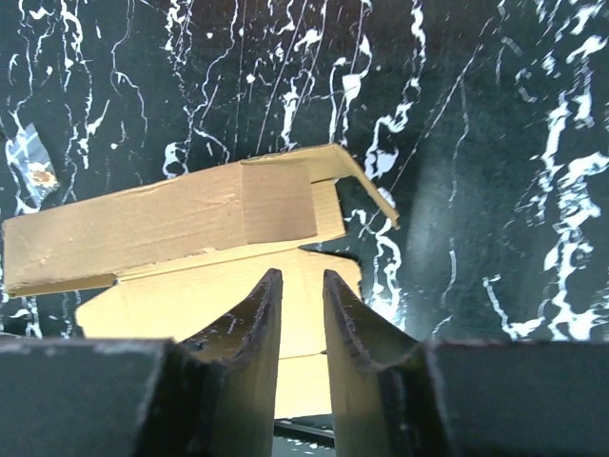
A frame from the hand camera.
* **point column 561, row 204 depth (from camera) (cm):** 26.0
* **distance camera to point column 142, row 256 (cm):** 21.9
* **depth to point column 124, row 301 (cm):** 34.0
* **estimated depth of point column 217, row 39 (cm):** 29.4
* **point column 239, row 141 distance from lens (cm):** 30.1
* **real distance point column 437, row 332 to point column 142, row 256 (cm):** 22.0
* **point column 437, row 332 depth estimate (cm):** 28.9
